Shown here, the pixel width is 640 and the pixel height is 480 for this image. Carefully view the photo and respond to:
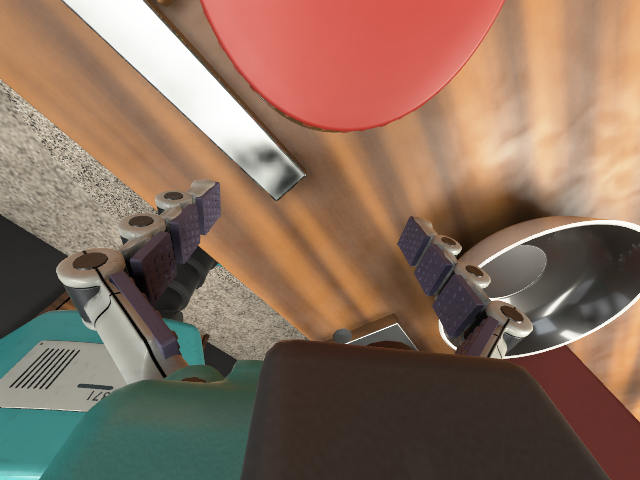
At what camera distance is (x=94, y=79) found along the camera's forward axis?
0.514 feet

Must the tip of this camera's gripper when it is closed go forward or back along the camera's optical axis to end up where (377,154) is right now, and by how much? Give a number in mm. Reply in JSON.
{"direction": "forward", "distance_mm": 39}

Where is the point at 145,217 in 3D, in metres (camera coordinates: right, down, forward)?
(-0.068, -0.009, 0.092)

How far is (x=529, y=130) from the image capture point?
181 mm

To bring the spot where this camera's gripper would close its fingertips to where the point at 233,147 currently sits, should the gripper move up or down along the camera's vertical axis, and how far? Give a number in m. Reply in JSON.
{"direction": "up", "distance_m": 0.051}

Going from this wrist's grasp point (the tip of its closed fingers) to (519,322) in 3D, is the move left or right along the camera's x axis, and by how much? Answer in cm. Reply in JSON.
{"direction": "right", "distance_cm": 7.5}

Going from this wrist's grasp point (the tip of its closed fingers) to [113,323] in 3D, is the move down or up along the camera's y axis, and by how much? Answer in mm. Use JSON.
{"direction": "down", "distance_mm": 38}

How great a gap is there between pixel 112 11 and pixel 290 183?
0.134m

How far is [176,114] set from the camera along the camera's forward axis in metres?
0.169

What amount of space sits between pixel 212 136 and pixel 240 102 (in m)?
0.031

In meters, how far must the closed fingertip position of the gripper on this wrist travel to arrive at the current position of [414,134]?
0.104

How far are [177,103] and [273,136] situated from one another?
0.063 meters

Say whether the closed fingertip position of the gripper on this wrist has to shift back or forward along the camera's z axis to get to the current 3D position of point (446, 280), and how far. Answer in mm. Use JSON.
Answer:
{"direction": "back", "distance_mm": 31}

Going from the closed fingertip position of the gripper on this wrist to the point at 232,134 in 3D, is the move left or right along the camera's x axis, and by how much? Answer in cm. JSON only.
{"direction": "left", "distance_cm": 5.9}

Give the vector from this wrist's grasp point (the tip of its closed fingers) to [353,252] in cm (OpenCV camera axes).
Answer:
(3.6, 2.8, 9.4)

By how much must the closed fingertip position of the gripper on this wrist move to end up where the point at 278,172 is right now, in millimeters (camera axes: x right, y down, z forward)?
(-30, -37, 33)

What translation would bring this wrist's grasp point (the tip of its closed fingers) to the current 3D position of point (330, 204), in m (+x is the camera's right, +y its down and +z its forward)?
(0.012, -0.016, 0.063)

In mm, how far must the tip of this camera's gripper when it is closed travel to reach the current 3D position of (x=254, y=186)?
80

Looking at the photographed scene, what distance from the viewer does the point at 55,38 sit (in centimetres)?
14.5

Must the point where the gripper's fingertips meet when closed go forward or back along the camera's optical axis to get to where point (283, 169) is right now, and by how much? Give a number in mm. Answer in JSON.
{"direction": "forward", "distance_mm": 32}
